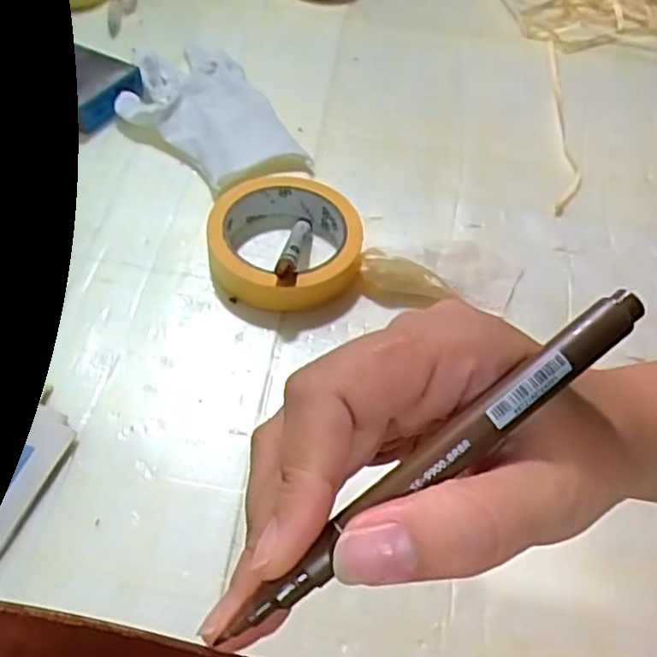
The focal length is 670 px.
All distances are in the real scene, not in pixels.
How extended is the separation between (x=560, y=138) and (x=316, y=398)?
0.470m

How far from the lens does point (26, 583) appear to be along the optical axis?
0.313 metres

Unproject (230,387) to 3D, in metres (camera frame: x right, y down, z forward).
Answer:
(-0.056, 0.034, 0.387)

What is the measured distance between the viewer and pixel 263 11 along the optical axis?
66.6 cm

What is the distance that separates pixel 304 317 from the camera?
1.403 feet

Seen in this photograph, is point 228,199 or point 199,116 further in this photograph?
point 199,116

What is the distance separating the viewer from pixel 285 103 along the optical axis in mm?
537

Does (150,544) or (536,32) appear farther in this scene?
(536,32)

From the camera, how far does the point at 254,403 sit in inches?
14.97

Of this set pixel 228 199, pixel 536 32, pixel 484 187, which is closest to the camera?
pixel 228 199

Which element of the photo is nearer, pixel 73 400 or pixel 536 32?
pixel 73 400

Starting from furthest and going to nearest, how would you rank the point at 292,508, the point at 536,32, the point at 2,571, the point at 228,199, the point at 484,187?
the point at 536,32 → the point at 484,187 → the point at 228,199 → the point at 2,571 → the point at 292,508

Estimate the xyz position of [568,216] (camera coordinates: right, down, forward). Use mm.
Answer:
(176, -82, 494)

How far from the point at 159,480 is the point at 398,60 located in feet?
1.454

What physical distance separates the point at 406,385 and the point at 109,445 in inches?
9.77

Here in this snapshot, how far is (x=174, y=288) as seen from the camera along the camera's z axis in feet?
1.420

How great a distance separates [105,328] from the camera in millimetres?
408

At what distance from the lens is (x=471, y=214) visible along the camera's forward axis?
0.492 meters

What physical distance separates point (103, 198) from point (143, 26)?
0.240m

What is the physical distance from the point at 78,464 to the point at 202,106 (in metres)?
0.307

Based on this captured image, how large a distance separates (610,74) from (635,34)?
77 millimetres

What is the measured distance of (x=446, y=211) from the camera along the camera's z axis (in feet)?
1.635

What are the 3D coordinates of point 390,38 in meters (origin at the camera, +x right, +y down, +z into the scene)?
(0.060, -0.281, 0.651)
